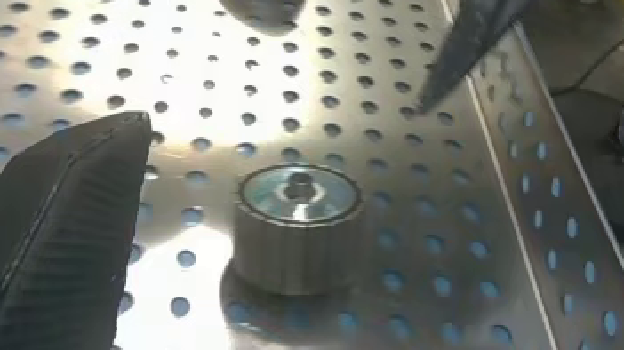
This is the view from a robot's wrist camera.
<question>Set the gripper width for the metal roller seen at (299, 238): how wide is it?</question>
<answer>Roughly 0.037 metres.</answer>
